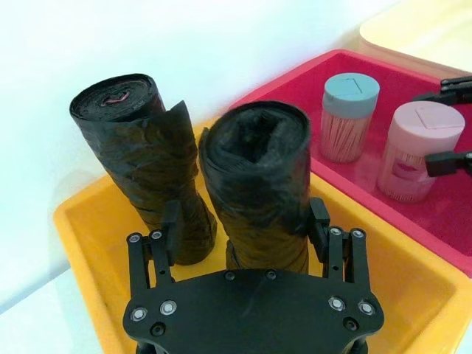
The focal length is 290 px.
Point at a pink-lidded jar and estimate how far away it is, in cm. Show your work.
Location: (425, 127)
Edge pixels: (392, 198), (437, 102)
Apparent span = √((437 − 392)² + (198 − 102)²) = 106 px
Physical span ≈ 8.8 cm
Distance from the camera = focal length × physical span / apparent span = 290 × 8.8 / 106 = 24.1 cm
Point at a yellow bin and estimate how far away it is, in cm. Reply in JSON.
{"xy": [423, 294], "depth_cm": 17.3}
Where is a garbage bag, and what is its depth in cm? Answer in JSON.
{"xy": [141, 141], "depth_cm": 14.4}
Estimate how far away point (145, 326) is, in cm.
9.6
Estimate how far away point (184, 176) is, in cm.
17.7
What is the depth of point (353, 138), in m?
0.290
